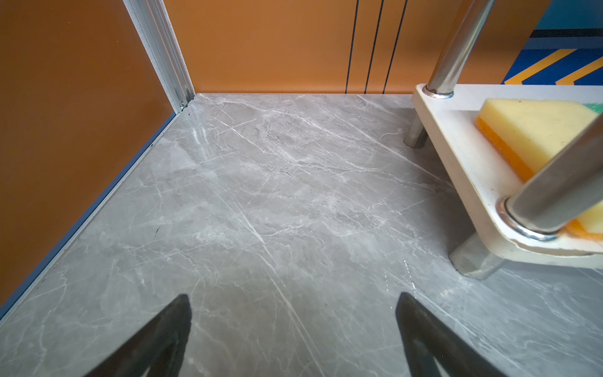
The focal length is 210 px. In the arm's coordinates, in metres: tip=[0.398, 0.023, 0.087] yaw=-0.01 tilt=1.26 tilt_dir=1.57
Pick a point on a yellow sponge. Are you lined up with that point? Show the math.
Yellow sponge: pixel (528, 128)
Where the gripper would land, going straight down: (295, 345)
Gap right in the image ≈ 0.167 m
Gap up in the image ≈ 0.099 m
Image right, in the arm's axes = (cos(yaw), sin(yaw)) = (cos(-0.01), sin(-0.01)) = (1.000, -0.010)
Image up, in the arm's axes = (-sin(yaw), cos(yaw)) = (0.010, 1.000)
Move = gap right × image right + gap up × image up = 0.167 × (1.000, -0.010) + 0.099 × (0.010, 1.000) = (0.168, 0.097) m
Target = tip + move = (0.398, 0.023) + (0.168, 0.097) = (0.566, 0.120) m
Length of the move = √(0.168² + 0.097²) = 0.194 m
Lined up (within 0.02 m)? 0.194 ≥ 0.02, so no
